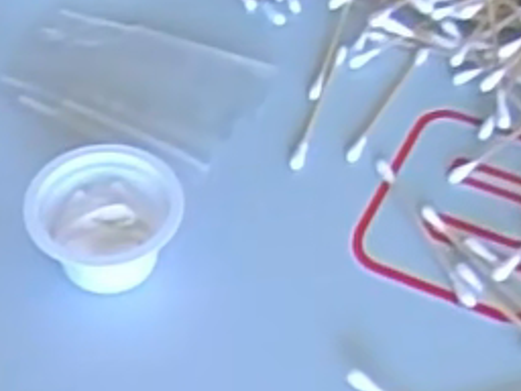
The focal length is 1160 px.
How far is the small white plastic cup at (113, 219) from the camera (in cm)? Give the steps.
Edges: (22, 211), (184, 211)
Actual size: about 5.8 cm
Size in the image = 184 - 22 = 162 px
Distance = focal length * actual size / size in the image = 1160 * 5.8 / 162 = 41.5 cm
